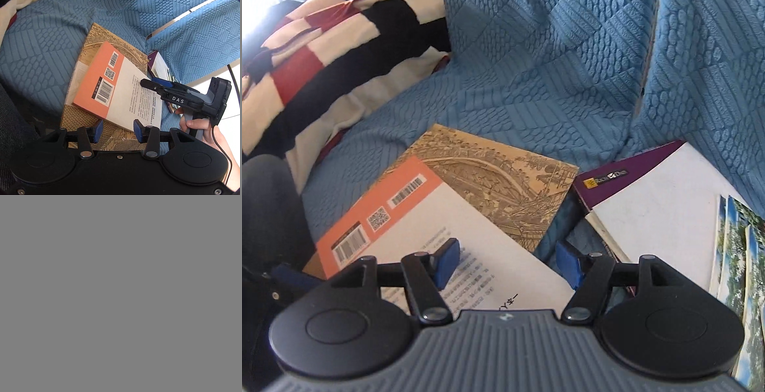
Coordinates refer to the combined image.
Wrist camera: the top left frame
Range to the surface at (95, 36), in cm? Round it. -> The camera is 22 cm from the surface at (95, 36).
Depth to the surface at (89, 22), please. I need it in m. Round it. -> It's roughly 0.22 m from the lens.
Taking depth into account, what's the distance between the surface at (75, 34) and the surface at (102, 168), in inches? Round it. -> My estimate is 9 in.
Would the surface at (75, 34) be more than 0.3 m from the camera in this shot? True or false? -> False
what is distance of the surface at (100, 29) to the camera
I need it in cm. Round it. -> About 23 cm.
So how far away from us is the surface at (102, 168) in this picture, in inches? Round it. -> The camera is 2 in from the surface at (102, 168).
